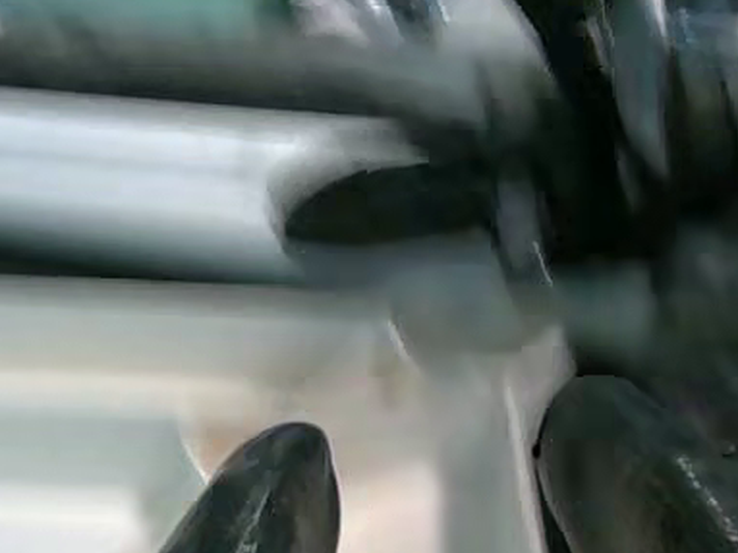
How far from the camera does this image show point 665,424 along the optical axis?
0.08m

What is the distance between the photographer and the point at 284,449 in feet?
0.28

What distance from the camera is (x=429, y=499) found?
196 mm

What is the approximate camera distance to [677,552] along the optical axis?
6.5cm

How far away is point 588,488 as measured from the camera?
0.08 m

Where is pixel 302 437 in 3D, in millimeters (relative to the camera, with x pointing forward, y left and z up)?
(89, 7, -18)

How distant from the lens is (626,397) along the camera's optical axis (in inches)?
3.48

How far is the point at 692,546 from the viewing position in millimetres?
64

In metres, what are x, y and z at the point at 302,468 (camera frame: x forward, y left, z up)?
(0.082, 0.007, -0.020)

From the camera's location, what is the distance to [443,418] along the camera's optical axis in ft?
0.69

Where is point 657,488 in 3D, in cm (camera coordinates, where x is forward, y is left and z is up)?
(7.1, -2.7, -1.9)

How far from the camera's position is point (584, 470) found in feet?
0.28
